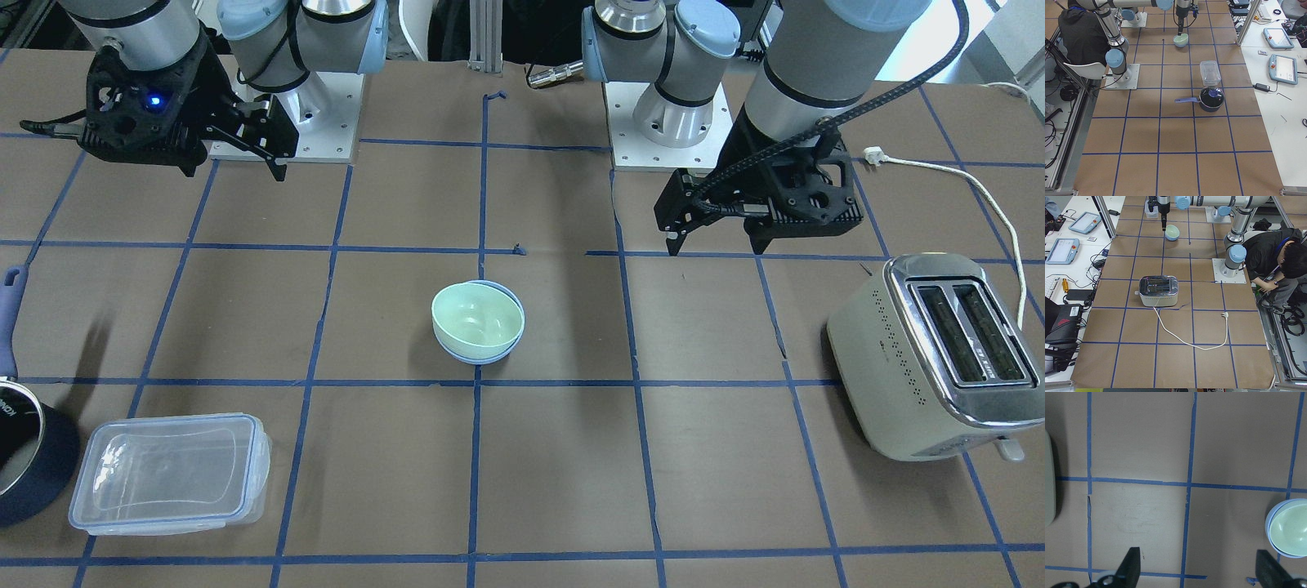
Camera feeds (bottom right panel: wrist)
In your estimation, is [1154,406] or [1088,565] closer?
[1154,406]

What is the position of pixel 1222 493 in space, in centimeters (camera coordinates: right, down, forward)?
(11.2, 0.5, 46.5)

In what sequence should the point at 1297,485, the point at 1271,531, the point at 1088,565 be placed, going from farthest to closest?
the point at 1088,565
the point at 1297,485
the point at 1271,531

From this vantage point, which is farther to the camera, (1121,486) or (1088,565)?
(1088,565)

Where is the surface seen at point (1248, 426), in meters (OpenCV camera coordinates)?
(0.168, -0.149, 0.441)

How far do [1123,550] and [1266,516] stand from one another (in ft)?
1.226

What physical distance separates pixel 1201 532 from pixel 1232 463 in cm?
18.8

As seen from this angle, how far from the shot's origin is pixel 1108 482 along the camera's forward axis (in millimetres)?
467

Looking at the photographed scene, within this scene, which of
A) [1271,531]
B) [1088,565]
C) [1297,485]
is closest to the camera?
[1271,531]

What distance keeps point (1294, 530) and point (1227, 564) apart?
0.181 meters

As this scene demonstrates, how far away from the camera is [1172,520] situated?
1.566ft

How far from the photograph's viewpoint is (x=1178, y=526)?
1.572 ft

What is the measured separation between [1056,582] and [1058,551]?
9.1 centimetres

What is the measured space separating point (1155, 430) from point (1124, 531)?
262 millimetres

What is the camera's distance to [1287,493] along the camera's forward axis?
46.4 cm

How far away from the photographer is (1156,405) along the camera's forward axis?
439 mm

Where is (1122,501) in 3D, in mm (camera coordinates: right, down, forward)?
(-136, 28, 472)

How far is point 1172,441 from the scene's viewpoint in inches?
17.70

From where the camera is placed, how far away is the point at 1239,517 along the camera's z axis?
18.65 inches

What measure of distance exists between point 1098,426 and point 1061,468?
0.454ft

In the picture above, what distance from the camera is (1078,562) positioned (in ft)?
1.637

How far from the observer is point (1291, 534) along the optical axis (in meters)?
0.445
